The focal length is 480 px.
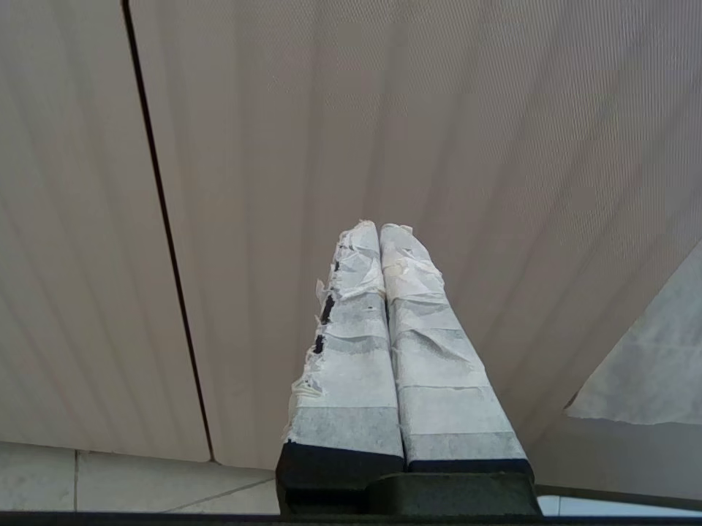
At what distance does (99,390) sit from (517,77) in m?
0.53

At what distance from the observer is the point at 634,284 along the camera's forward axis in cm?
40.4

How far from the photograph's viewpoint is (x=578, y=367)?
484mm

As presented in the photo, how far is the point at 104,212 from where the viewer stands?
36.5 cm

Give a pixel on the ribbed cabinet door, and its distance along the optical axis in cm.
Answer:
(455, 145), 32.1 cm

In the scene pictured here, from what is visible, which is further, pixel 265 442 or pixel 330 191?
pixel 265 442

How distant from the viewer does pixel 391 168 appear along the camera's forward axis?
1.093 feet

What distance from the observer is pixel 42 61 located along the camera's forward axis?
288 millimetres

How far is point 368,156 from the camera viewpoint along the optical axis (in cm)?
32.8

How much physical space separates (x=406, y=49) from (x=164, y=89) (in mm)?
152

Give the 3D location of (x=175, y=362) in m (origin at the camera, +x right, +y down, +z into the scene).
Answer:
(-0.187, 0.106, 0.496)

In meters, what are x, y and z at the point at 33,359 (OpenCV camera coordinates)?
(-0.346, 0.105, 0.502)

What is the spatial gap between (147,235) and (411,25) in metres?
0.25

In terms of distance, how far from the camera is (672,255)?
0.38 meters

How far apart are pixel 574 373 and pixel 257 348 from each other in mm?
326

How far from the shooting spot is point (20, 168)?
0.34 m

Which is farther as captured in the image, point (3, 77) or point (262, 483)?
point (262, 483)

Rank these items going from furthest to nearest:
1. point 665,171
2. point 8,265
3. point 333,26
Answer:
1. point 8,265
2. point 665,171
3. point 333,26
